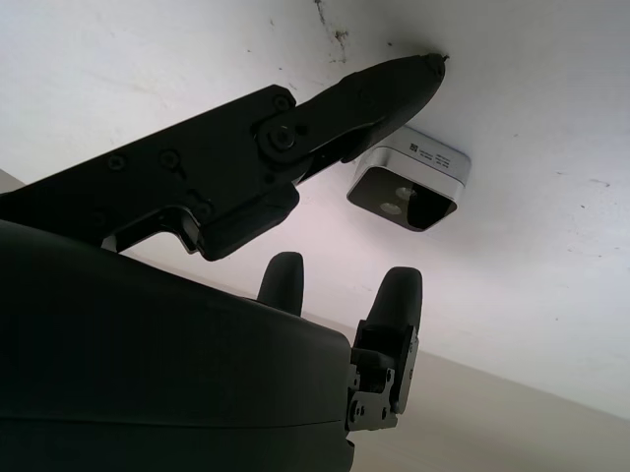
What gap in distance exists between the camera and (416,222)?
0.185m

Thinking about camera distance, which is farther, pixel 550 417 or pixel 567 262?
pixel 550 417

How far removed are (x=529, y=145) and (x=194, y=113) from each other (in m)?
0.171

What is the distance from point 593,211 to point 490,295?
145 mm

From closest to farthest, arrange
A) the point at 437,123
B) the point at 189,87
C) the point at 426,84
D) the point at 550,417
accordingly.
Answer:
1. the point at 426,84
2. the point at 437,123
3. the point at 189,87
4. the point at 550,417

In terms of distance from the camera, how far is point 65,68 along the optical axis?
229 millimetres

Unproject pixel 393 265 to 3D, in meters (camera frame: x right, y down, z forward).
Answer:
(0.057, 0.023, 0.318)

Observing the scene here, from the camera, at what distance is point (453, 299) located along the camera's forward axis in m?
0.340

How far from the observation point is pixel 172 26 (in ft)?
0.523

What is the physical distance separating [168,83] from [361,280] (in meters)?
0.257

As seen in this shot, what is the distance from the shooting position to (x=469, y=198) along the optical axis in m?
0.190

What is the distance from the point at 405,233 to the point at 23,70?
0.906 ft

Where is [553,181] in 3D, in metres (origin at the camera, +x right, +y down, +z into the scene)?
(0.094, -0.023, 0.156)

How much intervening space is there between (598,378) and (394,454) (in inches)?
22.48

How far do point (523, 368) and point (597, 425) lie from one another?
0.991ft

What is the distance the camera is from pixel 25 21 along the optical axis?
0.201m

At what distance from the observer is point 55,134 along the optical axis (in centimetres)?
34.8

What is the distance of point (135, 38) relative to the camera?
177 millimetres

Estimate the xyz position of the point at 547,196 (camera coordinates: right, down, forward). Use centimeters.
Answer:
(9.7, -1.8, 16.6)

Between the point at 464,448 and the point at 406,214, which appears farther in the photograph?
the point at 464,448

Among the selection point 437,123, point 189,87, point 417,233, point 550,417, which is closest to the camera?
point 437,123

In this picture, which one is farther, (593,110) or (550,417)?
(550,417)

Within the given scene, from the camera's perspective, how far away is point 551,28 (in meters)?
0.102
